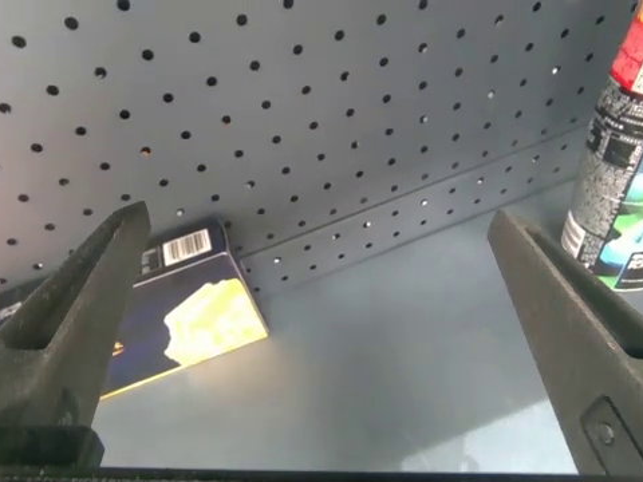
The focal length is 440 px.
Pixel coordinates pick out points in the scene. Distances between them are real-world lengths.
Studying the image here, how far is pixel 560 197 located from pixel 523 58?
0.482 feet

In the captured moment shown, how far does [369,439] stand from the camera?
0.28 m

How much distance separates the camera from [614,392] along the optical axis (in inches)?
3.27

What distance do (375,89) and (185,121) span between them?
117 millimetres

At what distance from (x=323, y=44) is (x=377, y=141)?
8.0 cm

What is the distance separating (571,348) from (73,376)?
10.1 centimetres

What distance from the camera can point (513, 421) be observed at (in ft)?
0.92

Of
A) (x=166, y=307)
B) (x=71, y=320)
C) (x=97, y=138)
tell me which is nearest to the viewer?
(x=71, y=320)

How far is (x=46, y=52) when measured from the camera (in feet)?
0.63

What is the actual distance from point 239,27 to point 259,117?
52 millimetres

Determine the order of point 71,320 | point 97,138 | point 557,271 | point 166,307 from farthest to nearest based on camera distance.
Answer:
point 166,307 → point 97,138 → point 557,271 → point 71,320

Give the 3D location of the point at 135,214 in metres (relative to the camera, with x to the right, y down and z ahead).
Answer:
(-0.051, -0.007, 0.116)

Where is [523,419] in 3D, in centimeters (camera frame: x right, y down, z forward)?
(12.4, 11.0, 27.9)

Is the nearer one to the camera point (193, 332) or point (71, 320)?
point (71, 320)

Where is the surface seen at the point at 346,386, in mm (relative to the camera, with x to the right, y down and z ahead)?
(17, 101, 308)

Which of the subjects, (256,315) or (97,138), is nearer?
(97,138)

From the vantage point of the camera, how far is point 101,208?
0.842ft

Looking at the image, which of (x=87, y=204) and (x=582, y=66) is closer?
(x=87, y=204)

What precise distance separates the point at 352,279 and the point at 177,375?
6.26 inches

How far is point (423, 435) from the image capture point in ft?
0.92

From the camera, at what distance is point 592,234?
30.5 centimetres

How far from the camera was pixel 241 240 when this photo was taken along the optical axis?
0.32m

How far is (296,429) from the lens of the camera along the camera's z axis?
29.3cm
